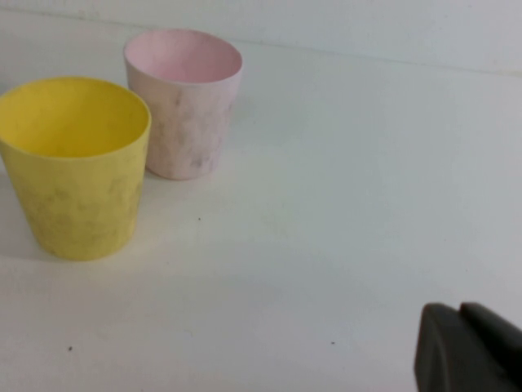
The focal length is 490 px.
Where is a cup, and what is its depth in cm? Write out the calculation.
Location: (75, 132)
Endpoints: (75, 77), (75, 259)
Apparent span = 259 - 77 = 182 px
Physical span: about 10.3 cm
Distance = focal length * physical span / apparent span = 490 * 10.3 / 182 = 27.7 cm
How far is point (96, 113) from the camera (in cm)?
29.0
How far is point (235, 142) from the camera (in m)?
0.406
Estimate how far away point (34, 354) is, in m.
0.245
